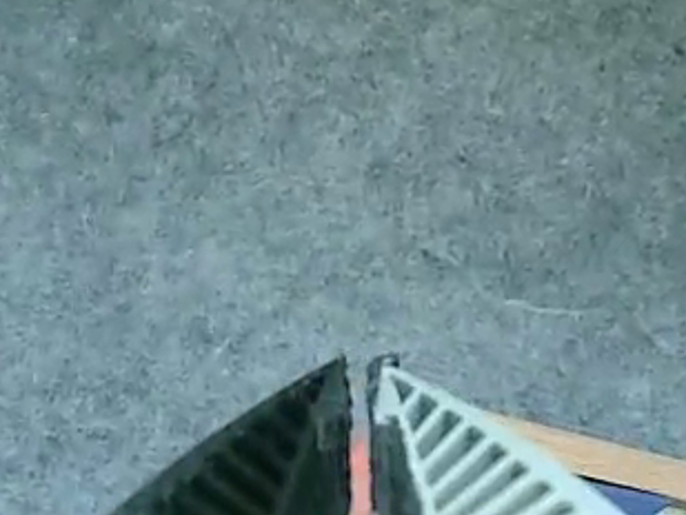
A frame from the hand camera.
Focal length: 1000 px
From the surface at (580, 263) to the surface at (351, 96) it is 7.8 cm.
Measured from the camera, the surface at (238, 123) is 27.0 cm away.
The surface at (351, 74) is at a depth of 27.3 cm.
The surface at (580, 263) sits 27.3 cm from the camera.
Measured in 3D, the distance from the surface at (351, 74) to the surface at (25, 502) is 14.2 cm.
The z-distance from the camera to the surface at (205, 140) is 27.0 cm.
